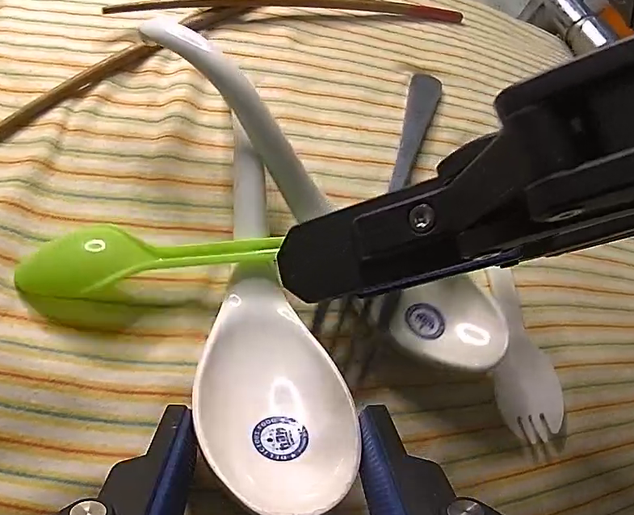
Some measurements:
Q: Estimate the real-world distance between the cloth near 4,399 and point 427,487.
A: about 0.109 m
Q: At which pixel can you see a green spoon, and how far away, in meters?
A: 93,274, 0.130 m
Q: Tell me the distance between the camera and point 512,123.
A: about 0.065 m
Q: what depth is point 592,477 at
A: about 0.159 m
